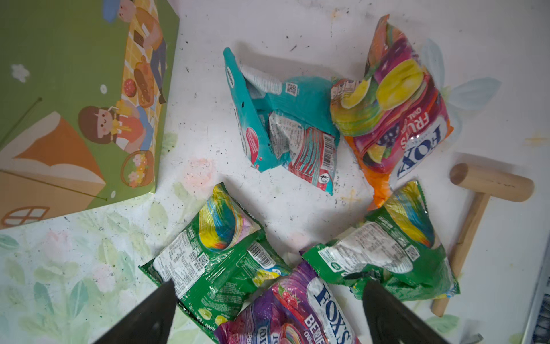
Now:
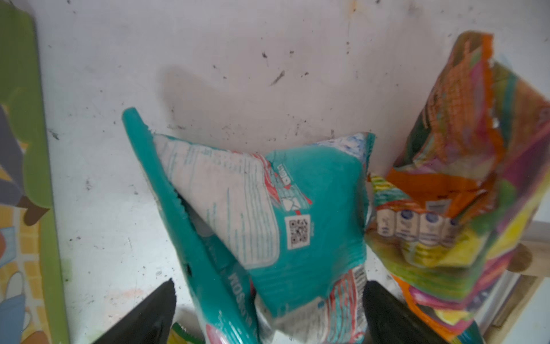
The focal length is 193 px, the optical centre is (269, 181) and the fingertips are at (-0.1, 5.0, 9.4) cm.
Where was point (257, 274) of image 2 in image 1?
[271, 94]
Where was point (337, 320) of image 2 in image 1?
[309, 145]
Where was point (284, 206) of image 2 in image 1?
[286, 81]
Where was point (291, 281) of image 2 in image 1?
[286, 103]
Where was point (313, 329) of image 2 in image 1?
[294, 134]
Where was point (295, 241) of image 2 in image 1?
[289, 91]
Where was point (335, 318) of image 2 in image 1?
[308, 143]
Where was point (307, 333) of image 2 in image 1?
[291, 134]
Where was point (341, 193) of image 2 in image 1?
[317, 87]
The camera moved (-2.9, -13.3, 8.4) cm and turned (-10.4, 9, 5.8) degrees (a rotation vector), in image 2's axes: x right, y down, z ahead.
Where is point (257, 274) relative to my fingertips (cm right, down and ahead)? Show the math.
Match in image 1: (271, 94)
Lens distortion: small, but non-square pixels can throw off triangulation
Depth by eye ≈ 7.1 cm
Right of the camera ≈ -0.4 cm
Down from the camera ≈ 3.2 cm
From the fingertips = (right, down, depth) - fingertips = (-0.4, 3.2, 7.1) - (-0.1, 5.0, 9.4) = (-0.3, -1.8, -2.3) cm
If I closed now, would that point be between the fingertips? no
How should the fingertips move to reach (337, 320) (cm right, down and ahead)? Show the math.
Match in image 1: (309, 145)
Lens distortion: small
Corrected for the turn = (309, 145) rotated by (10.4, -9, -5.8) degrees = (274, 106)
Shift in y = 106 - 320 = -214 px
Pixels from centre = 106 - 181 = -75 px
Depth = (focal length · move down - pixels from centre · move ahead) / shift = (193 · (-13.3) - (-75) · 8.4) / (-214) = (-2566.9 - (-630)) / (-214) = -1936.9 / (-214) = 9.1 cm
Right of the camera ≈ 3.2 cm
Down from the camera ≈ 6.1 cm
From the fingertips = (right, down, depth) - fingertips = (3.2, 6.1, 9.1) - (-0.1, 5.0, 9.4) = (3.3, 1.1, -0.3) cm
If I closed now, would that point be between the fingertips? maybe
